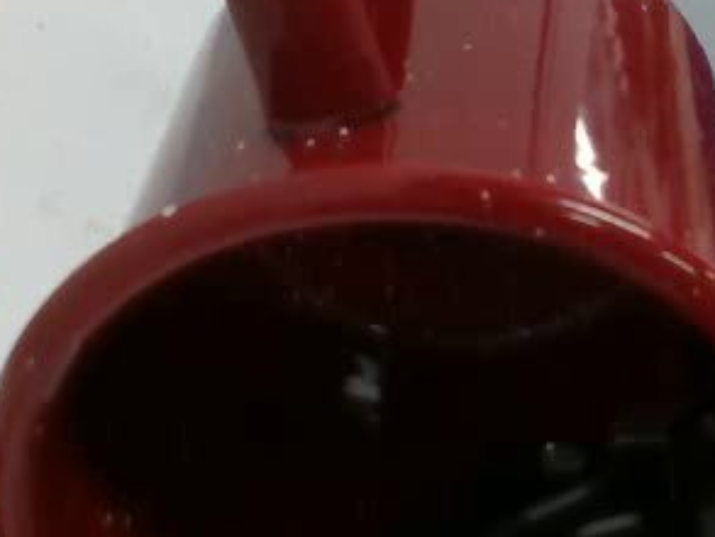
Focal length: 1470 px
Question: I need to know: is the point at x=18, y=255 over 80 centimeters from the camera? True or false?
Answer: False.

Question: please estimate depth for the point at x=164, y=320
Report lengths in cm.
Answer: The point at x=164, y=320 lies at roughly 20.9 centimeters from the camera.

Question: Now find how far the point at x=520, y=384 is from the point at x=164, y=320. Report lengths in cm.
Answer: The point at x=520, y=384 lies at a distance from the point at x=164, y=320 of about 6.0 centimeters.

